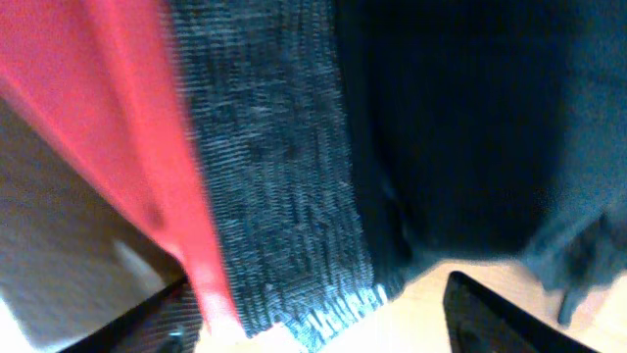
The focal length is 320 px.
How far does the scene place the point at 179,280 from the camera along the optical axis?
8.6 cm

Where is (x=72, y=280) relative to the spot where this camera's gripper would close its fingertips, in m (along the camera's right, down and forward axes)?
(-0.059, -0.008, -0.018)

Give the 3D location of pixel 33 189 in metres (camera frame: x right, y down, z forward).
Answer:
(-0.060, 0.003, 0.066)

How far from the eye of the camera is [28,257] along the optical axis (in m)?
0.070

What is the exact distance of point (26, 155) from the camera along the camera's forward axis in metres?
0.064

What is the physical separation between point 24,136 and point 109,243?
0.030 metres

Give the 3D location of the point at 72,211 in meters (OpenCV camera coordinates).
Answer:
(-0.056, 0.008, 0.072)

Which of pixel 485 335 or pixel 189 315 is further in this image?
pixel 189 315

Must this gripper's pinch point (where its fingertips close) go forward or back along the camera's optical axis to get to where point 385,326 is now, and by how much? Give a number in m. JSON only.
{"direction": "forward", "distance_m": 0.077}

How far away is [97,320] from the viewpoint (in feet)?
0.276

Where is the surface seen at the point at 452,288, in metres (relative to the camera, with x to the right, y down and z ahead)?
(0.035, 0.029, 0.081)

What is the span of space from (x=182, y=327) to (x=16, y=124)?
60 millimetres

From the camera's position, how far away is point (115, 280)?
0.272 feet

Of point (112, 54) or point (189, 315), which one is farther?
point (189, 315)

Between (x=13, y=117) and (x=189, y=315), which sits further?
(x=189, y=315)

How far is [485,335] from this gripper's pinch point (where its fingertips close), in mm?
48

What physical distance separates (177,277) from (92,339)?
33 millimetres

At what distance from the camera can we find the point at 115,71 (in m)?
0.065

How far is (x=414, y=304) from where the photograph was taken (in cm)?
18.2

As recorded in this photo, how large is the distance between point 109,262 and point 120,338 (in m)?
0.027

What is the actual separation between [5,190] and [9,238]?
1.1 cm

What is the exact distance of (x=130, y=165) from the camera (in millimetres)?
75

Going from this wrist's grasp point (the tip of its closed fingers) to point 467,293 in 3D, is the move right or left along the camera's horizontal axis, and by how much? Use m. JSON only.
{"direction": "right", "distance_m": 0.036}

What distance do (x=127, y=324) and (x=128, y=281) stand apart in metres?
0.024

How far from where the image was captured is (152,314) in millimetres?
70
